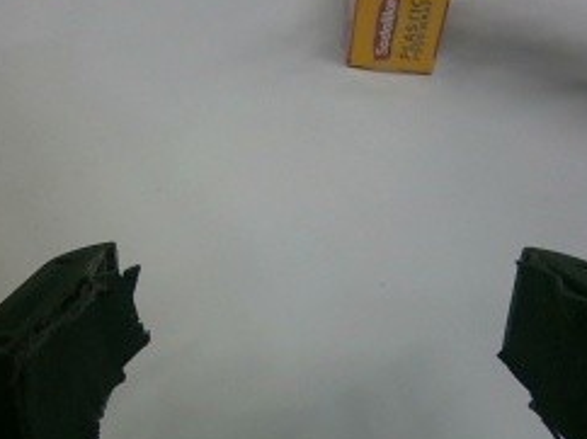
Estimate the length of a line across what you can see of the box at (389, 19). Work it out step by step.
Real size ≈ 5.2 cm
Endpoints: (351, 18), (443, 21)
Size in the image = √((443 − 351)² + (21 − 18)²) = 92 px
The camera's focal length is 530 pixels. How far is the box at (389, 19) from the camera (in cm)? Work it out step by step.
Distance = focal length × real size ÷ size in the image = 530 × 5.2 ÷ 92 = 30.0 cm
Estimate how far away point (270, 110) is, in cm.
29.1
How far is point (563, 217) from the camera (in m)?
0.24
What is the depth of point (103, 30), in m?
0.35
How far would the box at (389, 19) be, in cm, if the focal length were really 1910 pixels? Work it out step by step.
Distance = focal length × real size ÷ size in the image = 1910 × 5.2 ÷ 92 = 108.0 cm
